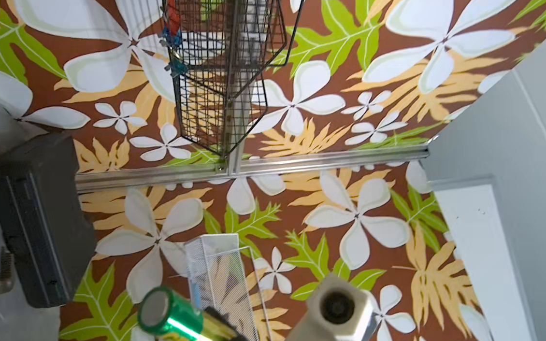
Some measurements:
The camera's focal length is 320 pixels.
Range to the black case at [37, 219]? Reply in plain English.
The z-distance from the camera to the black case at [37, 219] is 0.449m.

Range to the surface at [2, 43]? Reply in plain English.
The z-distance from the camera to the surface at [2, 43] is 0.436m.

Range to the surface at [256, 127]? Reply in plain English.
The z-distance from the camera to the surface at [256, 127] is 0.719m.

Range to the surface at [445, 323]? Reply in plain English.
The z-distance from the camera to the surface at [445, 323] is 0.761m.

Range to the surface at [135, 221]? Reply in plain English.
The z-distance from the camera to the surface at [135, 221] is 0.760m.

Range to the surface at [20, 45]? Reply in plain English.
The z-distance from the camera to the surface at [20, 45] is 0.444m.

